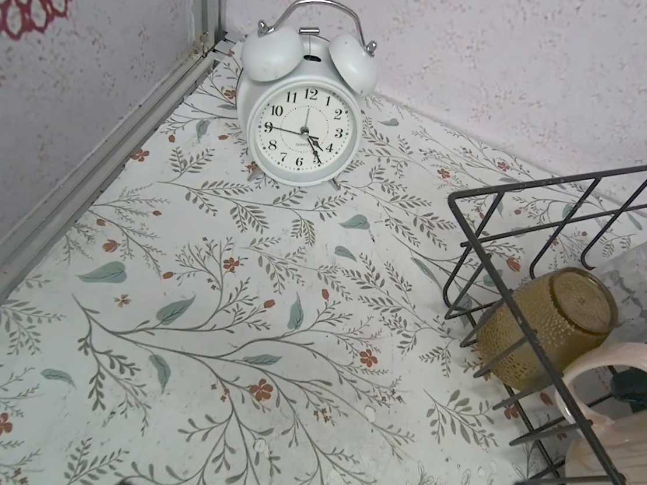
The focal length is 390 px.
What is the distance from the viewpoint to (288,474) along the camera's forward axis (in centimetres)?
25.2

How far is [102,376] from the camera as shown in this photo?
0.267 metres

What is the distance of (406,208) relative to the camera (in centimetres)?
41.2

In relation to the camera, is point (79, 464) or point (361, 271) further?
point (361, 271)

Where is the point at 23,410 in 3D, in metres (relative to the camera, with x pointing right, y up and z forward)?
(-0.190, -0.101, 0.247)

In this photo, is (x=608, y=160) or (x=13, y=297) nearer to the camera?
(x=13, y=297)

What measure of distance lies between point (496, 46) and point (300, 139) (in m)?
0.264

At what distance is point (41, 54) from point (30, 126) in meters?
0.057

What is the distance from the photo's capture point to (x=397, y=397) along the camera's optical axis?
0.296 m

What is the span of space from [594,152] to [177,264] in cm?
51.2

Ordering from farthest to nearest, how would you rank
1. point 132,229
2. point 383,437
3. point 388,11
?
point 388,11 → point 132,229 → point 383,437

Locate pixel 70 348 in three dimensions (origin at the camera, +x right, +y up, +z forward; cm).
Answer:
(-17.5, -7.0, 27.3)

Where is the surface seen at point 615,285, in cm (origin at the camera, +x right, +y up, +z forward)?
(24.2, -3.5, 31.4)

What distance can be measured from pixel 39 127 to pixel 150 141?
90mm

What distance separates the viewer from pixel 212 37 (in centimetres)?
52.3

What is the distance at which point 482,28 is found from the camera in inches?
17.49

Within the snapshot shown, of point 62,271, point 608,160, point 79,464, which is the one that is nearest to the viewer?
point 79,464

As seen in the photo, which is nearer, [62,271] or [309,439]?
[309,439]

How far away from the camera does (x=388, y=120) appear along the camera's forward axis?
491 mm

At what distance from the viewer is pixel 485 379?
12.54 inches

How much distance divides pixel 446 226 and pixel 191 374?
0.918 ft

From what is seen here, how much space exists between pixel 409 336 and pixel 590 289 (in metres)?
0.137

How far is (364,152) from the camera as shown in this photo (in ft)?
1.478
